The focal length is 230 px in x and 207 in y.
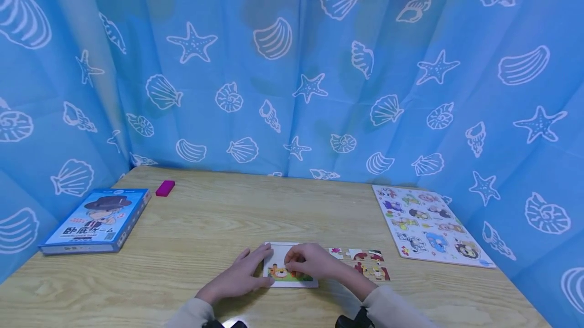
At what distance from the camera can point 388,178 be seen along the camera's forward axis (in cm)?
78.7

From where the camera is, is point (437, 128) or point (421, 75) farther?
point (437, 128)

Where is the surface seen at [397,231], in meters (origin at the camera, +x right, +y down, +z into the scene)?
(0.289, 0.193, 0.593)

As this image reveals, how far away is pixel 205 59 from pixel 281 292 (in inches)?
23.20

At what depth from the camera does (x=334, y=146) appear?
27.23 inches

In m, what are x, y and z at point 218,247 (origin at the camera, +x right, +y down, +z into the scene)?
(-0.152, 0.203, 0.501)

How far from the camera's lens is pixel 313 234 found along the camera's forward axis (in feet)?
1.854

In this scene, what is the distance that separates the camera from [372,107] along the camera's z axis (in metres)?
0.629

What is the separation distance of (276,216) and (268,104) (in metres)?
0.337

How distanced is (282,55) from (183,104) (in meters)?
0.292

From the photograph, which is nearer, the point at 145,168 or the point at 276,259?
the point at 276,259

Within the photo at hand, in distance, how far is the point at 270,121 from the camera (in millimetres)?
646

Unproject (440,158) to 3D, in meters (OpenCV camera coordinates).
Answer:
(0.491, -0.022, 0.723)

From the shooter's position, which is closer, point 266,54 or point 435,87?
point 266,54

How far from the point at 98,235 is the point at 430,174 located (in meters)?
0.932

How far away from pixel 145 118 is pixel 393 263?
30.02 inches

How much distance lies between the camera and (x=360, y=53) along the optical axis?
21.47 inches

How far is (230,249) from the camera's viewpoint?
1.641 feet

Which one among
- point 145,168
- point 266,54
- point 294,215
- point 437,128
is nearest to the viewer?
point 266,54

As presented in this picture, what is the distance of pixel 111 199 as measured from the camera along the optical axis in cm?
54.5

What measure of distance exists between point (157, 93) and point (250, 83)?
0.240 metres

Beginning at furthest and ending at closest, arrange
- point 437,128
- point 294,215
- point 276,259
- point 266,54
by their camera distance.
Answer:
point 437,128 → point 294,215 → point 266,54 → point 276,259

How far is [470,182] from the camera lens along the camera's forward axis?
0.668 meters
